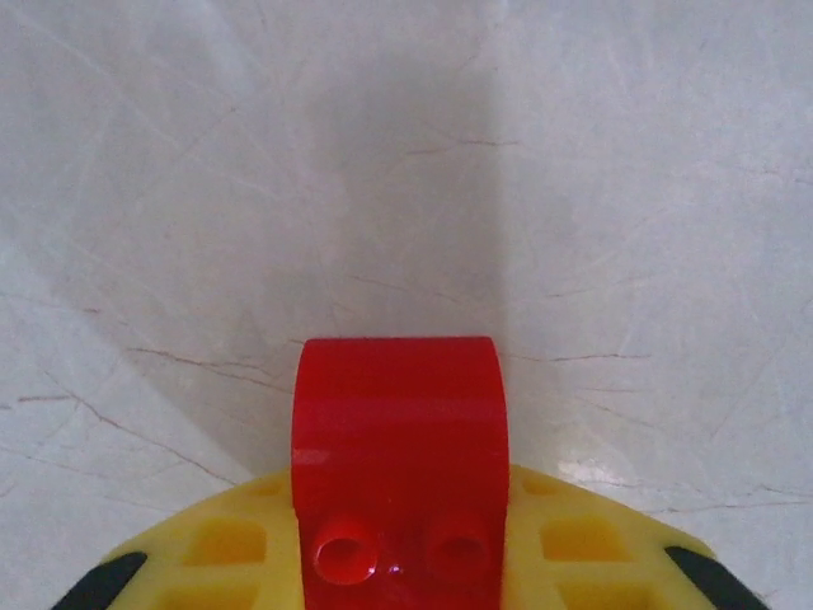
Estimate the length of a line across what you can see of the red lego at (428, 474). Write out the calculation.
Real span ≈ 3.1 cm
Edge pixels: (292, 474), (508, 474)
Span in the image = 508 - 292 = 216 px
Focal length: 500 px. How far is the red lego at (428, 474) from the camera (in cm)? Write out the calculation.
Distance = focal length × real span / span in the image = 500 × 3.1 / 216 = 7.2 cm
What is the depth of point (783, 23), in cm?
7.1
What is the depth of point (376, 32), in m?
0.071
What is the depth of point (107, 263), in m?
0.082
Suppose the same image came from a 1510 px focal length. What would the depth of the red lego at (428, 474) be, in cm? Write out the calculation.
Distance = focal length × real span / span in the image = 1510 × 3.1 / 216 = 21.7 cm
